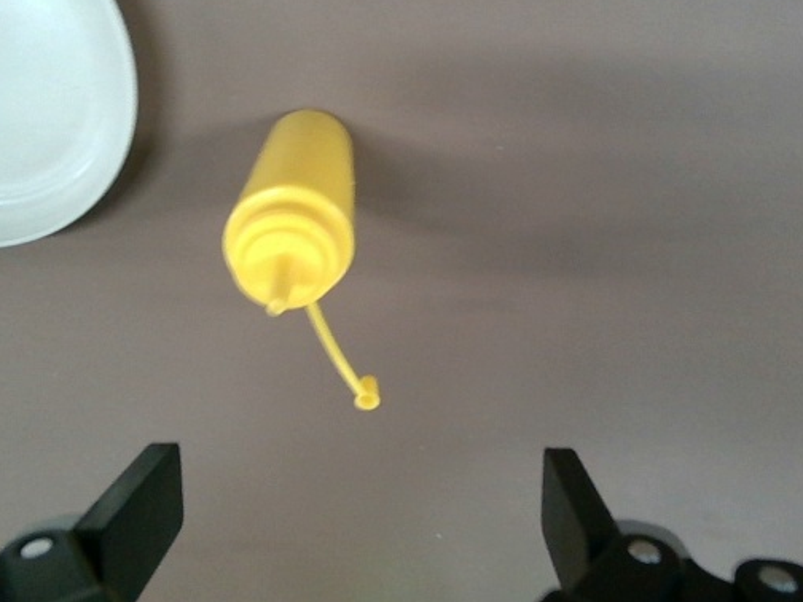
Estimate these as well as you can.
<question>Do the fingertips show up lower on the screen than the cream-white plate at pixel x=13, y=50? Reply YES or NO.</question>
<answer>YES</answer>
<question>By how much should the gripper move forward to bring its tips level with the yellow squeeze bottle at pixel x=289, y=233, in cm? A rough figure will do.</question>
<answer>6 cm</answer>
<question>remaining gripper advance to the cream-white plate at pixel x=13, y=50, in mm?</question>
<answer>173 mm</answer>
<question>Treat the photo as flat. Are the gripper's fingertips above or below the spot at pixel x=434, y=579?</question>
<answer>Above</answer>
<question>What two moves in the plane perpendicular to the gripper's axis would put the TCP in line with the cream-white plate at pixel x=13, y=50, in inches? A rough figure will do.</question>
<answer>Left: 8 in, up: 5 in</answer>
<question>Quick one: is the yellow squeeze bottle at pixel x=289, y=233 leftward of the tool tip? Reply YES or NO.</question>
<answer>YES</answer>
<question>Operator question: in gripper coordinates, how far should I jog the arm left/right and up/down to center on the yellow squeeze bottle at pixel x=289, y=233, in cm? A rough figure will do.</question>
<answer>Left: 3 cm, up: 5 cm</answer>
